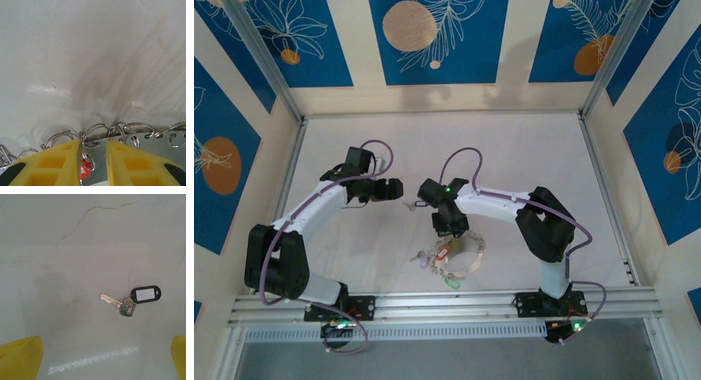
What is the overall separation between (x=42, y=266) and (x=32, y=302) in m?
0.04

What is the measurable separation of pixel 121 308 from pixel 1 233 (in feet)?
0.52

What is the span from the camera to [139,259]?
0.670ft

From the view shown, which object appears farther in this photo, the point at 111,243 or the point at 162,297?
the point at 162,297

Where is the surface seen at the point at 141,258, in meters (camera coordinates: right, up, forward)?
(0.067, 0.040, 0.206)

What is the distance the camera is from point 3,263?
164 mm

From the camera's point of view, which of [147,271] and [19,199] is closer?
[19,199]

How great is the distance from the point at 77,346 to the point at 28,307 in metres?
0.07

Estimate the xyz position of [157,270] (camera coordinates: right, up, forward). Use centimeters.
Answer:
(9.2, 2.4, 21.2)

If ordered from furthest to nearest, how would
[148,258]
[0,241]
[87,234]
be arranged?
[148,258], [87,234], [0,241]

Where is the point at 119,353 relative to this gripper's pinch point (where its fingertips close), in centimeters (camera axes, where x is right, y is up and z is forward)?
(2.7, -5.4, 10.8)

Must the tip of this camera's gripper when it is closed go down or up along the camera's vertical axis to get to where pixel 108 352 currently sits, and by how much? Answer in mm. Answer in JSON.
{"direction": "down", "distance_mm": 51}

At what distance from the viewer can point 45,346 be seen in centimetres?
17.7

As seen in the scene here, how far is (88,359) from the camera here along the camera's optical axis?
190 millimetres

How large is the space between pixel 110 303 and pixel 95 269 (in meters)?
0.05

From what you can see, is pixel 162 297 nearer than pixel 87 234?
No

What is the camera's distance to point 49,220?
0.17 metres

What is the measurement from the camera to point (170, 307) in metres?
0.22

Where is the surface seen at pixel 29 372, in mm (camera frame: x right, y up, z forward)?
(-34, -46, 83)

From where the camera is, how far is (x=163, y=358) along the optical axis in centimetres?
22.0

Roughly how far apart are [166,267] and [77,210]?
0.14 metres

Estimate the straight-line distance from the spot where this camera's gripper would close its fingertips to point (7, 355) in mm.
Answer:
52

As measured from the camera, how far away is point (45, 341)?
0.579ft

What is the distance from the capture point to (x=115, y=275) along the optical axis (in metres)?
0.20

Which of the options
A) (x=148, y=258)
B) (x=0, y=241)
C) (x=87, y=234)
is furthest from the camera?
(x=148, y=258)

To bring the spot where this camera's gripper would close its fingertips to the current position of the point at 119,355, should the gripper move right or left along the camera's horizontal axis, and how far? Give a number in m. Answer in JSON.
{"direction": "right", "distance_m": 0.027}

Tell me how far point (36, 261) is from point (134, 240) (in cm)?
12.6
